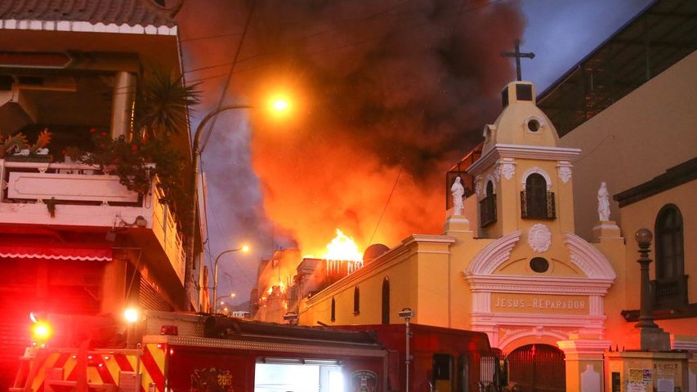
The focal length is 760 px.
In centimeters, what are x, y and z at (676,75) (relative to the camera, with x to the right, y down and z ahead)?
(1009, -371, 2341)

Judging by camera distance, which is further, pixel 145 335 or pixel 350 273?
pixel 350 273

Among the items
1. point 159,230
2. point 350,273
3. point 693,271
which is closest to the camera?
point 159,230

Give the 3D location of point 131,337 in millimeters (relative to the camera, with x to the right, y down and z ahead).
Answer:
(-2803, 1828, 9805)

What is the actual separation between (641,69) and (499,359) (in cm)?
1856

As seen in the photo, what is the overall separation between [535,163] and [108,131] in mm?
13058

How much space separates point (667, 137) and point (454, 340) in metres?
13.7

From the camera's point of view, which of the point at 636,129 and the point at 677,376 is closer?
the point at 677,376

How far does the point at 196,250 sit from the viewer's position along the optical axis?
39656 mm

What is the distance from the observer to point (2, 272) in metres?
14.0

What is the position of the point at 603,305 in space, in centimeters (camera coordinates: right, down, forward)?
(789, 340, 2353)

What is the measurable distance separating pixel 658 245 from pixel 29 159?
55.2 ft

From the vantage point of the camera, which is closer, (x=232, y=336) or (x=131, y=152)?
(x=232, y=336)

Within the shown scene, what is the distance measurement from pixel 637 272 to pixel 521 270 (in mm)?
3516

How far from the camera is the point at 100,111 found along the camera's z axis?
1973 centimetres

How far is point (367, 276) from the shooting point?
29.5m

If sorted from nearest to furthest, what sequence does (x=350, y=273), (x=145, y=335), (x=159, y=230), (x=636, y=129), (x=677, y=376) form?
(x=145, y=335) → (x=677, y=376) → (x=159, y=230) → (x=636, y=129) → (x=350, y=273)

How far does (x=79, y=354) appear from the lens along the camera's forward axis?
30.5ft

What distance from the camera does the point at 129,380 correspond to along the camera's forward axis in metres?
9.10

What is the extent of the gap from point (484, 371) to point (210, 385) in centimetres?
588

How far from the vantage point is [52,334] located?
9695 millimetres

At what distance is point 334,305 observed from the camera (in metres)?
36.5

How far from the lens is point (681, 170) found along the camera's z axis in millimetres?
20609
